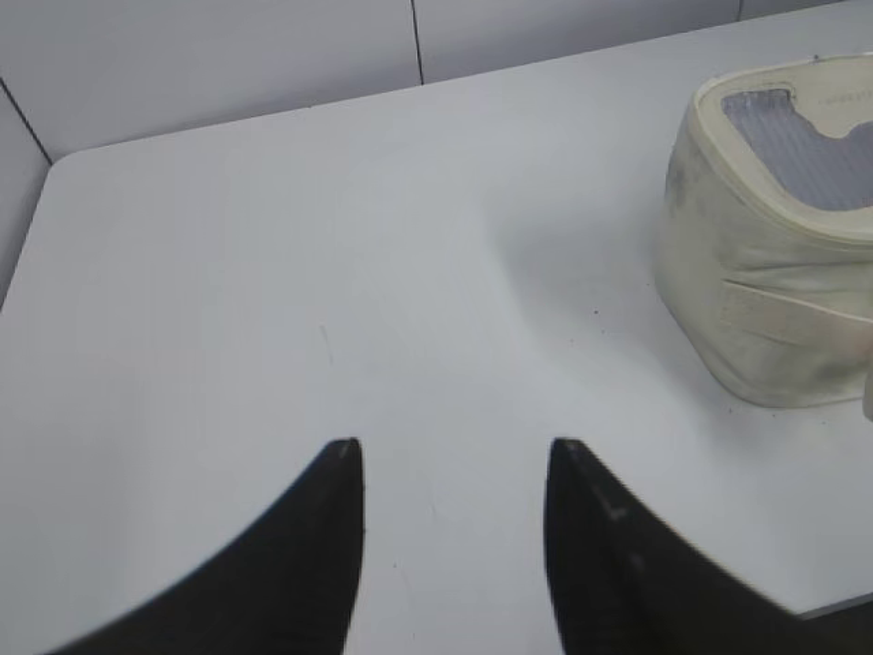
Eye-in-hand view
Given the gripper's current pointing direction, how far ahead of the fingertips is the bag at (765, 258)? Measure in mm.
239
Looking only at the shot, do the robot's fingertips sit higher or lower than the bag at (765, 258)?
lower
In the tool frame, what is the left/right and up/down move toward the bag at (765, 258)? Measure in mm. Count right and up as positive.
[167, -28]
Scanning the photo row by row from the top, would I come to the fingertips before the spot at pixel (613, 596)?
yes
